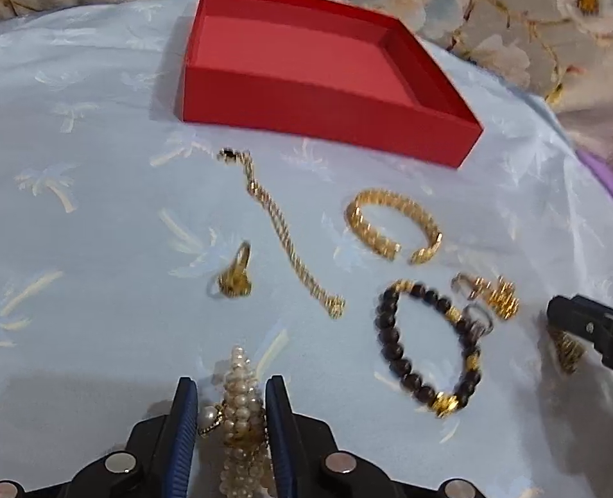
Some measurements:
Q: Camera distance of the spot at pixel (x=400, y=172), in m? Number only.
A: 0.294
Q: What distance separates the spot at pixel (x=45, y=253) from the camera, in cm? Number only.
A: 15.1
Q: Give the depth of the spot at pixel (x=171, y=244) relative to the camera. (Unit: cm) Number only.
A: 17.8
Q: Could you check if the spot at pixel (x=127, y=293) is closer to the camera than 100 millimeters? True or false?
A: false
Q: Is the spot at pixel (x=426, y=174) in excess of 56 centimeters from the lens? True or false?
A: false
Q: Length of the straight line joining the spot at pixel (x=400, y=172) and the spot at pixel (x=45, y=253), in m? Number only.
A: 0.246
